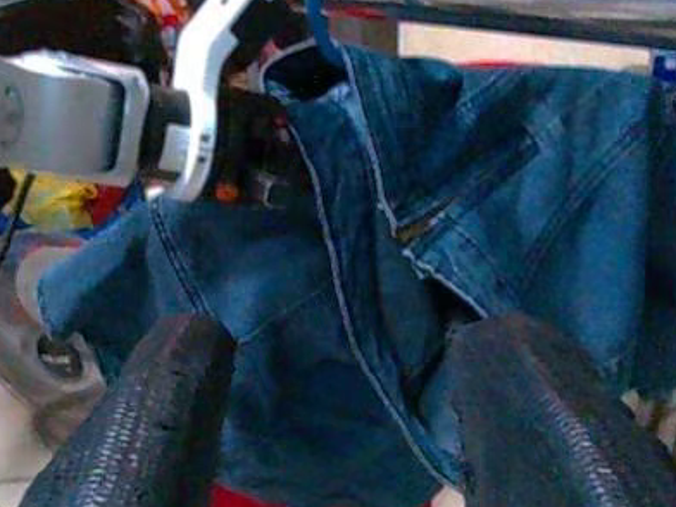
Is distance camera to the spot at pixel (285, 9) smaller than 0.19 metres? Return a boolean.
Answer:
False
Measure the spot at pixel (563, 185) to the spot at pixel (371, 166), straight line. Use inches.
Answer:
About 4.3 inches
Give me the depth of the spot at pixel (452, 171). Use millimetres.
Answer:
About 393 millimetres
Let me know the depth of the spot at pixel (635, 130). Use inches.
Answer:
About 15.4 inches
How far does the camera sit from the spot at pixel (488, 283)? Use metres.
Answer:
About 0.379 metres
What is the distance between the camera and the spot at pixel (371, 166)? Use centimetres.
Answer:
About 37.1 centimetres
